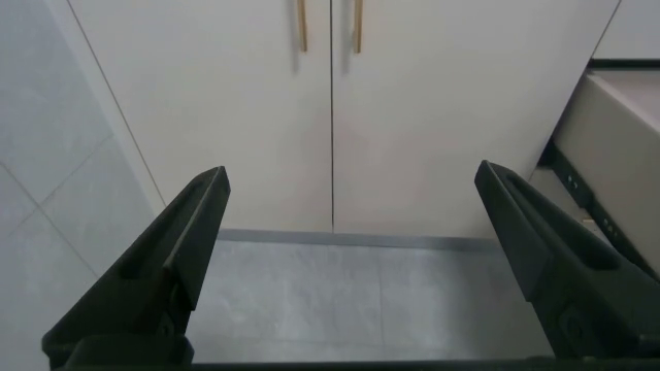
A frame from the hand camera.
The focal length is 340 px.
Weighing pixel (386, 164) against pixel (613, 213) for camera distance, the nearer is pixel (613, 213).
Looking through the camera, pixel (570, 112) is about 56.8 cm away.
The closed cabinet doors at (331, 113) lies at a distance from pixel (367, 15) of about 17.4 cm.
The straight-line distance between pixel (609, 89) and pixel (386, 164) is 37.1 cm.
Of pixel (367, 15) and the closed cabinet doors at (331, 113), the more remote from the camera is the closed cabinet doors at (331, 113).
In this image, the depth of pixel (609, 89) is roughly 49.5 cm.
